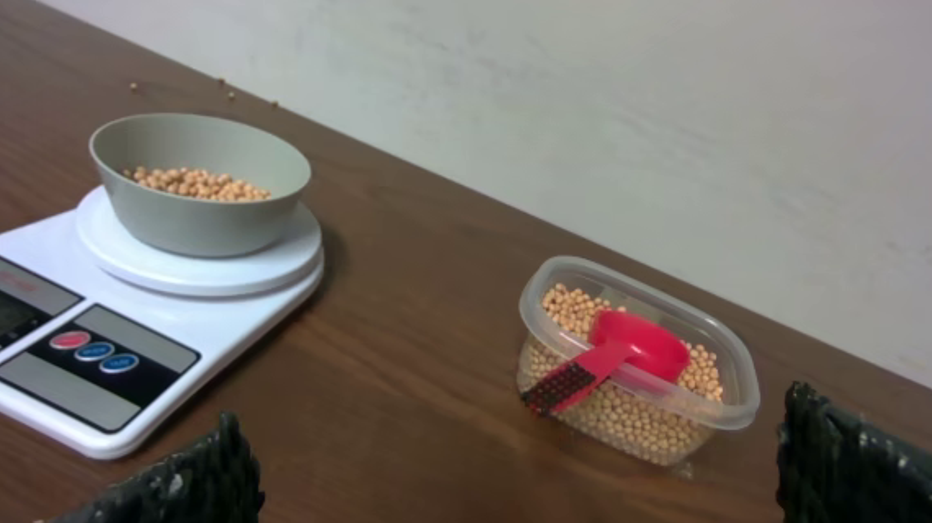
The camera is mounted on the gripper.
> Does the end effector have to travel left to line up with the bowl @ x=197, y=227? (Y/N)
Y
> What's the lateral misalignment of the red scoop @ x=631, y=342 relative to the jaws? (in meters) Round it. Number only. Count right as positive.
0.08
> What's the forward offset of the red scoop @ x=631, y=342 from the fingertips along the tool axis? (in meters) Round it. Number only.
0.21
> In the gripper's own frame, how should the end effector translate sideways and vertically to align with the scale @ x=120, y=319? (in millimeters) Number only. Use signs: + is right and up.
[-202, -69]
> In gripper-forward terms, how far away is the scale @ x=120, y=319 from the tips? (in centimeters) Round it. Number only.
17
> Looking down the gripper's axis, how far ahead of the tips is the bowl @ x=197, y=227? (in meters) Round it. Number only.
0.20
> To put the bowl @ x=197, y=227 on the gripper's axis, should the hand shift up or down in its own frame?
down
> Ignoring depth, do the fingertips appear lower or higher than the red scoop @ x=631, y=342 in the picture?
lower
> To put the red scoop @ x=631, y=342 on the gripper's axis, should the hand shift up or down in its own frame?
down
